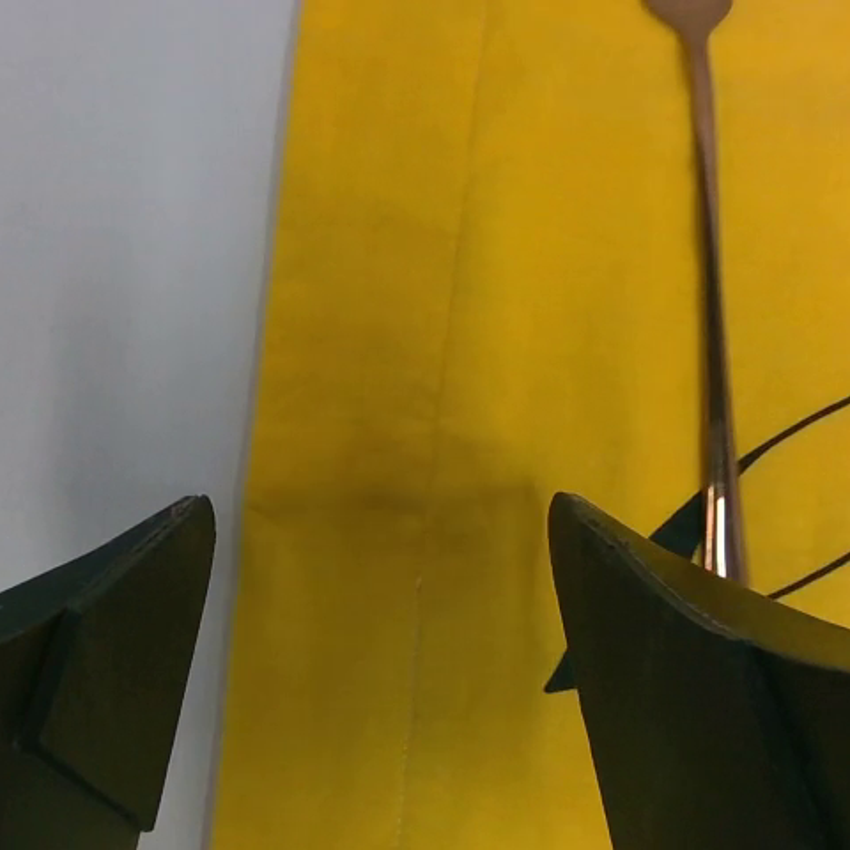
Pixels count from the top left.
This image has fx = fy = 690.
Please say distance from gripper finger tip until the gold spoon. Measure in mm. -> 81 mm
